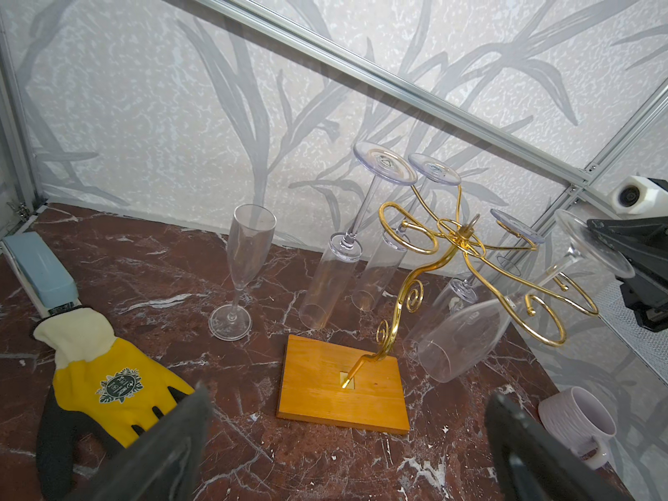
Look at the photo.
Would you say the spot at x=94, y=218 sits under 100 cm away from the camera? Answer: yes
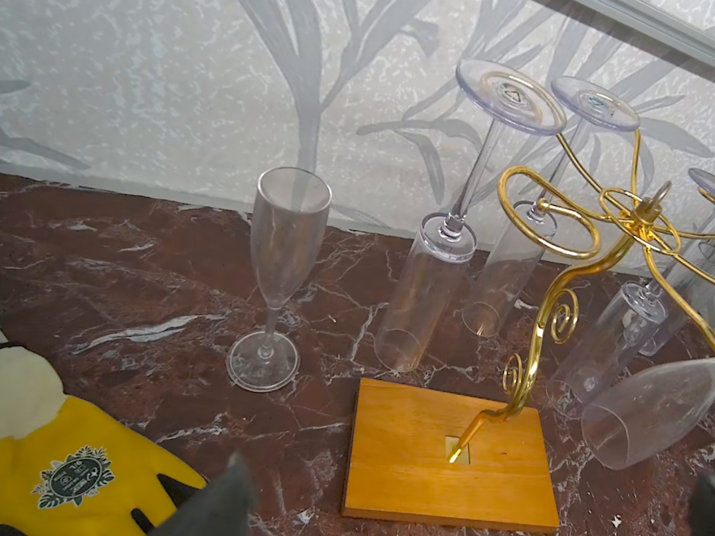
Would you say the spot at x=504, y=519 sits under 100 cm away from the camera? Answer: yes
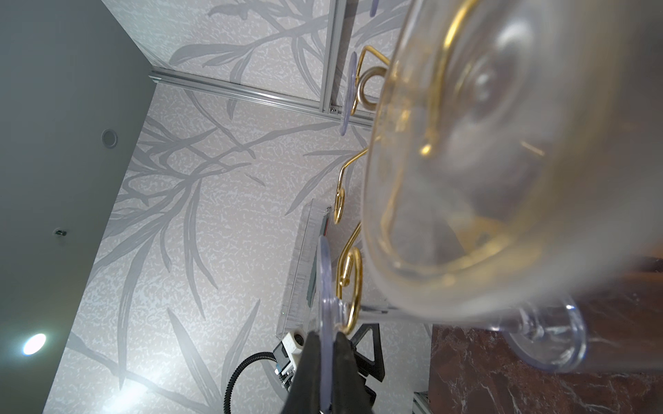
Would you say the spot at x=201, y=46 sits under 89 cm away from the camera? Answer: yes
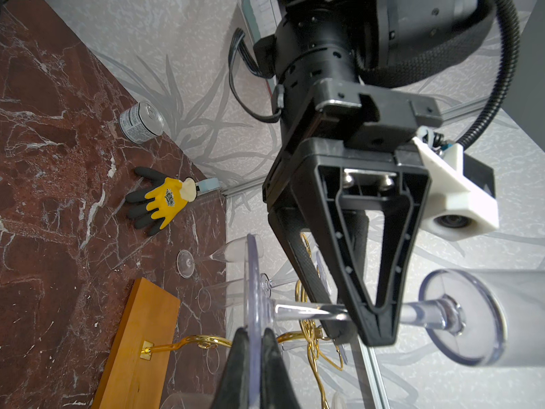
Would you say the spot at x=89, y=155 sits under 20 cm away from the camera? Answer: no
